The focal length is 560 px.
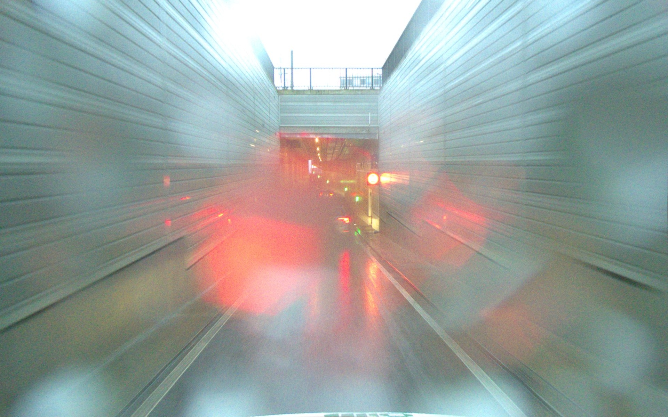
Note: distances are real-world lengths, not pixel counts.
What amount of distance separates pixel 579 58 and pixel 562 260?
217 centimetres

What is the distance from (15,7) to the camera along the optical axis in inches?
146

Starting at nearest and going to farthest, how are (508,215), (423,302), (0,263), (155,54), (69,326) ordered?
(0,263) → (69,326) → (155,54) → (508,215) → (423,302)

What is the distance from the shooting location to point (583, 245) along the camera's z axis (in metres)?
6.03

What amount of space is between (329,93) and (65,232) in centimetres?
2343

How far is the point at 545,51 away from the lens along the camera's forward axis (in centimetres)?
697

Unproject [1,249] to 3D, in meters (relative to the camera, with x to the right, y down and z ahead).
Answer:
(-2.15, 0.27, 3.57)

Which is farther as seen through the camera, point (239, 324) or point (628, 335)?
point (239, 324)

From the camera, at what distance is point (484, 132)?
9.48 metres

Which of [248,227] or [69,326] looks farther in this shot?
[248,227]

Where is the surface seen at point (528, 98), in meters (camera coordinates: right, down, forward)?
(2.51, -1.35, 7.47)

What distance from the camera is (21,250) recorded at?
3817mm

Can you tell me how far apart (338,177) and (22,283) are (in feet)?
57.7

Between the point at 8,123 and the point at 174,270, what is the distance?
4.50 meters

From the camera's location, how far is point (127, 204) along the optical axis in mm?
5900

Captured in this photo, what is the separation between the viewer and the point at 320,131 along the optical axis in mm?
27403

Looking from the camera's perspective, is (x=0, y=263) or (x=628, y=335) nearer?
(x=0, y=263)

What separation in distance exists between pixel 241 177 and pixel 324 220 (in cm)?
736

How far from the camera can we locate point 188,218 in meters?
8.65

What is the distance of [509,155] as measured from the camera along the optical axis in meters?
8.38

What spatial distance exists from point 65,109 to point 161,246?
301 centimetres

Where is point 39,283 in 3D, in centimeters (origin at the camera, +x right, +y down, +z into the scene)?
(-219, 54, 410)

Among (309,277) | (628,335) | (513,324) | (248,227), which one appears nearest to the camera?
(628,335)
